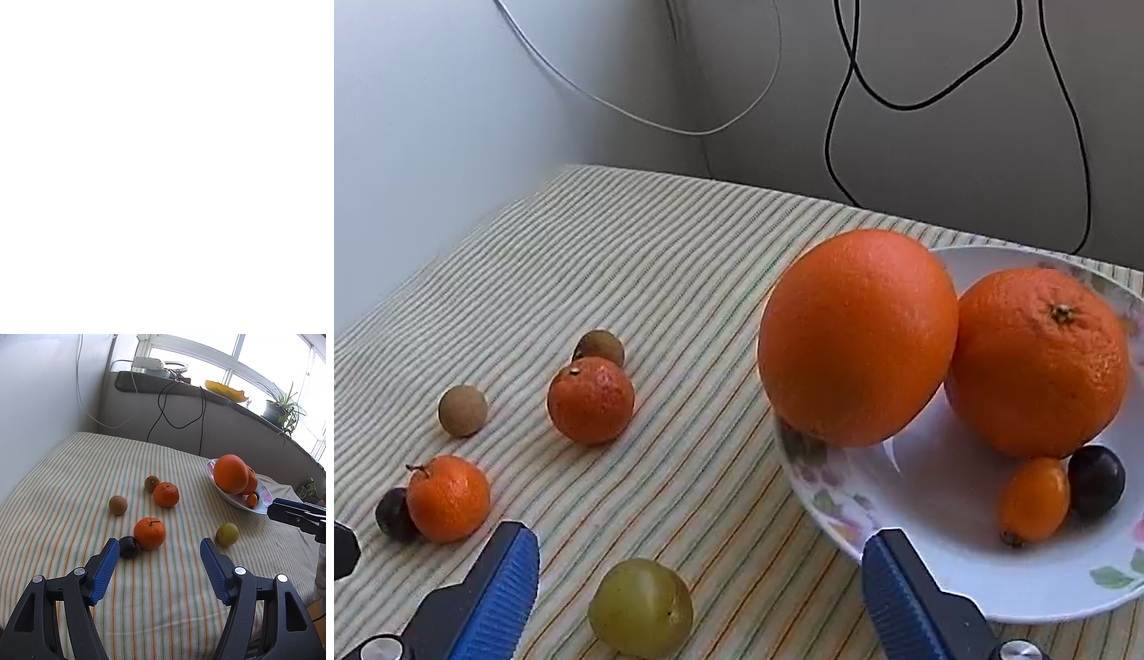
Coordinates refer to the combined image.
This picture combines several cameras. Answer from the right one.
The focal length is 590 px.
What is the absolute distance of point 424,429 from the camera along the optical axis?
0.280 m

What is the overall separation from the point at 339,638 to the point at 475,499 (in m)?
0.093

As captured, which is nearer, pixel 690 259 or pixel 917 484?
pixel 917 484

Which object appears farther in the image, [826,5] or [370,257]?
[826,5]

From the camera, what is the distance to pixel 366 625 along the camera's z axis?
7.43 inches

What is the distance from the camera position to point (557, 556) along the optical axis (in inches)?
8.34

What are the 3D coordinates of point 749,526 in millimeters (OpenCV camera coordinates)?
(5, 73, 212)

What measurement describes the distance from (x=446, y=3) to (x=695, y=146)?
1.118ft

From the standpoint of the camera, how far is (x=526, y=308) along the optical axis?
0.351 meters

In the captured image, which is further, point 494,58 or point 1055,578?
point 494,58

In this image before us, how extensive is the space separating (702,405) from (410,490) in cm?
13.6

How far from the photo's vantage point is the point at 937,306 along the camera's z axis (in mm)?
178

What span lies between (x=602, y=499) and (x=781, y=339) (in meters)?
0.106

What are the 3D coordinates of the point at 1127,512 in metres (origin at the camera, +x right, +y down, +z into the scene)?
(0.137, 0.059, 0.165)

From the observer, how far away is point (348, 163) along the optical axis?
1.160 feet

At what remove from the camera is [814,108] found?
552 mm

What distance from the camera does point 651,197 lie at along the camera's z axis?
428mm
